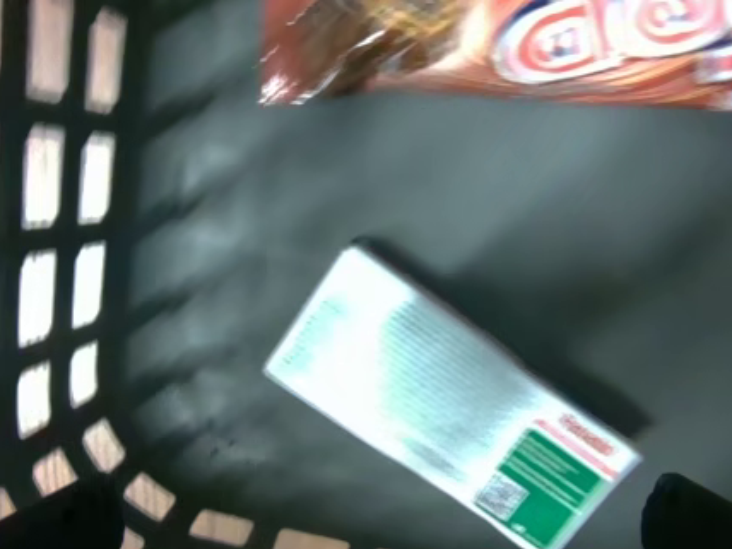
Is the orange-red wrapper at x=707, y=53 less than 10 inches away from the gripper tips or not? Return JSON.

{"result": true}

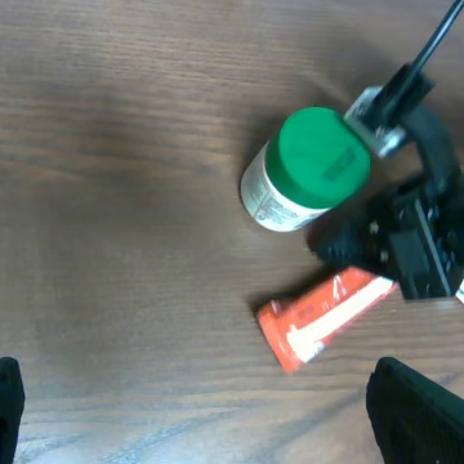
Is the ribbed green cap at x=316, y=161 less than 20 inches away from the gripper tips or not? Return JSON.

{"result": true}

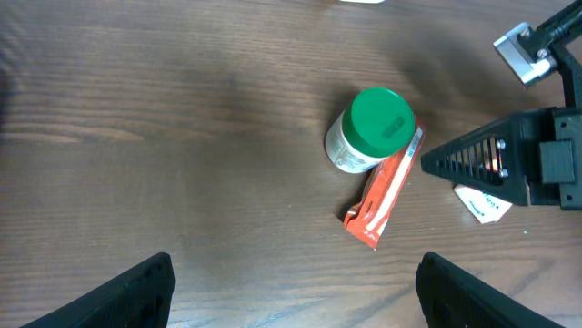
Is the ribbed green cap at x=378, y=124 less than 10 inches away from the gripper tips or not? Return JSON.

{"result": true}

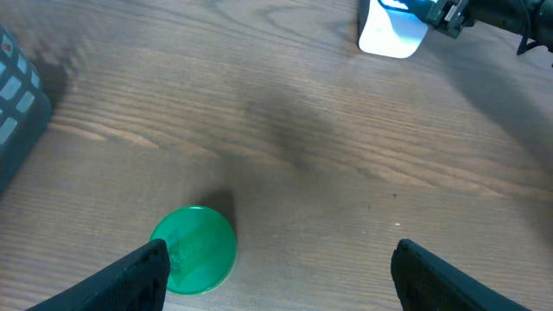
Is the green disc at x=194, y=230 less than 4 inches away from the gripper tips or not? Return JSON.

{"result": false}

